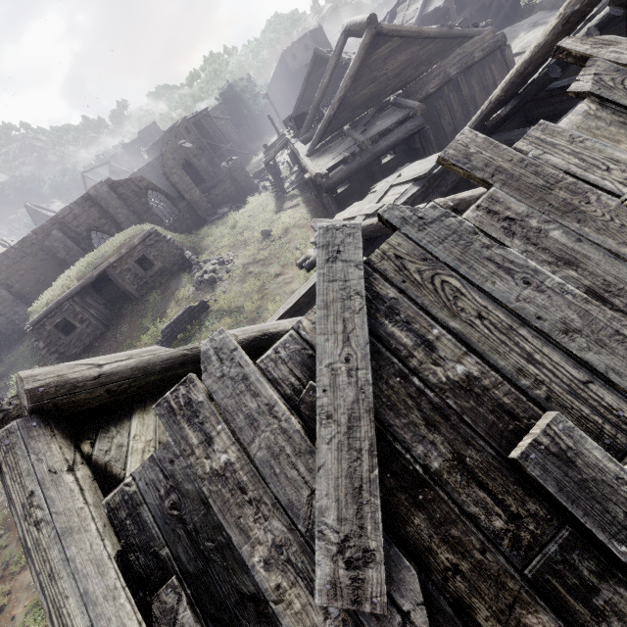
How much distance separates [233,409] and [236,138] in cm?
6006

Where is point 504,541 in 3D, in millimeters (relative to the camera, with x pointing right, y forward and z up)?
(1062, 1748, -1270)

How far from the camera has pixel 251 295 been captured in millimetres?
15016

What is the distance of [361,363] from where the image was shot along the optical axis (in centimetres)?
213

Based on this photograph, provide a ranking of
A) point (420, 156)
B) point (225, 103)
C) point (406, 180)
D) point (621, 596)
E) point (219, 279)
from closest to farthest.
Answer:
point (621, 596) < point (406, 180) < point (420, 156) < point (219, 279) < point (225, 103)

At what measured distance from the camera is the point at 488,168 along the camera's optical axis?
2.61 metres

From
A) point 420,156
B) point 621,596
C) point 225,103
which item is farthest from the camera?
point 225,103

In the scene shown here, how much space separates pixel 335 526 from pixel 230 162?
31693 mm

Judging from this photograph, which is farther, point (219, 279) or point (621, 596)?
point (219, 279)

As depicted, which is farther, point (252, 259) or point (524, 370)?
point (252, 259)

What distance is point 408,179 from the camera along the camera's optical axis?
8727 mm

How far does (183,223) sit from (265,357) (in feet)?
92.7

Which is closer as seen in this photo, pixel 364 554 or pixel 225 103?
pixel 364 554

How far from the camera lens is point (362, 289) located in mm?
2355

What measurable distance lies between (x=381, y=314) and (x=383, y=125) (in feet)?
41.7

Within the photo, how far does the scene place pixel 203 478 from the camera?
7.13ft

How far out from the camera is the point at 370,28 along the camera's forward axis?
463 inches

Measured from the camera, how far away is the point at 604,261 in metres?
2.17

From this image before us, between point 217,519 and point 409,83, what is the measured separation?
16.5 m

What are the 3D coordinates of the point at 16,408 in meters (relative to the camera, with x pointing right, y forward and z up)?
(-2.42, 2.56, -0.77)

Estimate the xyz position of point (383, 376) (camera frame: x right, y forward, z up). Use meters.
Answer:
(0.49, 2.18, -0.44)

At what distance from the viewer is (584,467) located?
170cm

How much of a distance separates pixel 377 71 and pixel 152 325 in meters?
15.4
